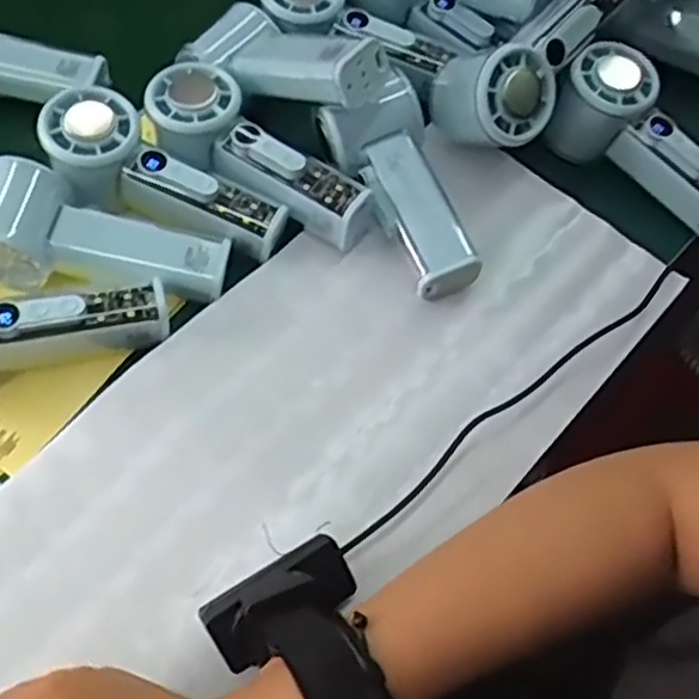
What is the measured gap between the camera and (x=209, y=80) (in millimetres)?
457

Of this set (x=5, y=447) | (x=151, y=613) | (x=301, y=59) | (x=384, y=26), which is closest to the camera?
(x=151, y=613)

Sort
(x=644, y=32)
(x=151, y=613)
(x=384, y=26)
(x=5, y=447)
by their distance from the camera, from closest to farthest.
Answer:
(x=151, y=613) → (x=5, y=447) → (x=384, y=26) → (x=644, y=32)

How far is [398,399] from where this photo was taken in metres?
0.424

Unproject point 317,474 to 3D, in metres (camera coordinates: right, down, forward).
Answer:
(-0.017, 0.066, 0.387)

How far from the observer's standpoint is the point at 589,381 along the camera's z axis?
17.38 inches

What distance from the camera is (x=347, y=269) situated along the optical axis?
457mm

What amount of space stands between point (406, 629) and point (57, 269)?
282 mm

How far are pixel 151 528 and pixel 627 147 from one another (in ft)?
1.246

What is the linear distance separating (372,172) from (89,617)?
0.977 feet

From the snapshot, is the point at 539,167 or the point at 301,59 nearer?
the point at 301,59

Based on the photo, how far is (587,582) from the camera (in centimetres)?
31.3

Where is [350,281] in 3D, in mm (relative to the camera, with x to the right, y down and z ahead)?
(0, -42, 454)

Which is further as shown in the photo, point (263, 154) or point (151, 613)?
point (263, 154)

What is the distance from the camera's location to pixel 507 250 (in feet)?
1.556

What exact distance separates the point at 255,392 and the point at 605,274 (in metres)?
0.235

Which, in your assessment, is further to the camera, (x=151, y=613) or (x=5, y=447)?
(x=5, y=447)

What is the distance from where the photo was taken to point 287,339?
429mm

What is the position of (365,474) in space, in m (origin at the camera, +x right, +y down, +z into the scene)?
(0.008, 0.067, 0.395)

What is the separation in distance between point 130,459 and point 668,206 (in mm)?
379

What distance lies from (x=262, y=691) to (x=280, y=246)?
0.270 metres

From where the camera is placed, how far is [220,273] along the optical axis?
43.3 centimetres

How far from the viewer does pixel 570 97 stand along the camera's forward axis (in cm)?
47.8
